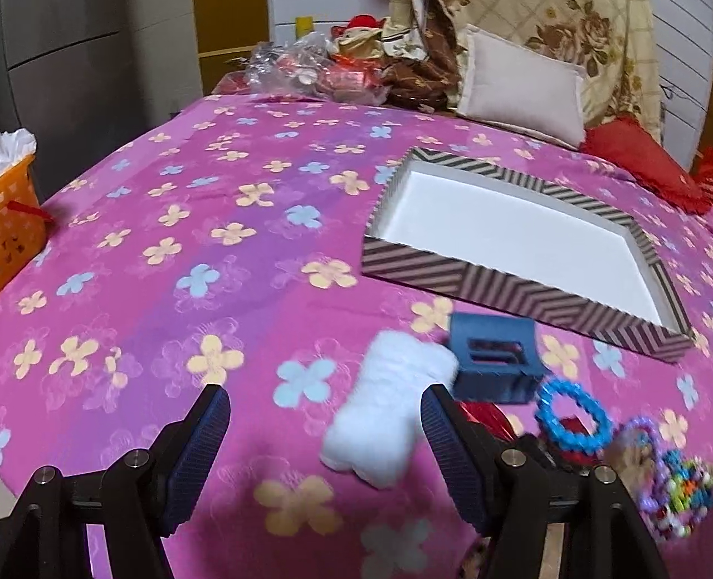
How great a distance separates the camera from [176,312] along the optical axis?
24.0 centimetres

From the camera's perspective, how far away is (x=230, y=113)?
60.7cm

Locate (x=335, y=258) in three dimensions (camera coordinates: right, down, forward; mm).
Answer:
(-18, -27, 296)

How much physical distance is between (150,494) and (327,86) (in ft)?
3.193

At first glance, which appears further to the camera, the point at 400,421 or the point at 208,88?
the point at 208,88

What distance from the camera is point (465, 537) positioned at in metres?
0.138

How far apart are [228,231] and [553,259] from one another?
13.14 inches

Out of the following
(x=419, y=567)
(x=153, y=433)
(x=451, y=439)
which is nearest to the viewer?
(x=451, y=439)

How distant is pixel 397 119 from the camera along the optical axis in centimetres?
64.1

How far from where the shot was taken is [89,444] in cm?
15.2

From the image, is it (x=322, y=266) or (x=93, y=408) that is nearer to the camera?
(x=93, y=408)

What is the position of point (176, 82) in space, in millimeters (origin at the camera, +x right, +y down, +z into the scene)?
(-792, -965, 1199)

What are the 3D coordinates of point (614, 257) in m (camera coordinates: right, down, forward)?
(0.319, -0.042, 0.332)

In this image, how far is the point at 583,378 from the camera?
0.696ft

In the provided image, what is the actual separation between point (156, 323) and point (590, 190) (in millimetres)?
655

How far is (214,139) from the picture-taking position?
52.8 centimetres

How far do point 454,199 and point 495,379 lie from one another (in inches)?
10.17

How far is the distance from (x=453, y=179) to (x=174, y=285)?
35.0 centimetres

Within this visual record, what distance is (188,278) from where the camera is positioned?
26.9cm

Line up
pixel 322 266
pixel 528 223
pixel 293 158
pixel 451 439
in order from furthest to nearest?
pixel 293 158 → pixel 528 223 → pixel 322 266 → pixel 451 439

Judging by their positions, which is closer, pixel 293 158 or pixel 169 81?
pixel 293 158

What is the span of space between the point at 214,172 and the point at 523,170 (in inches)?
17.84

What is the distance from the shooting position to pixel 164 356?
0.686ft
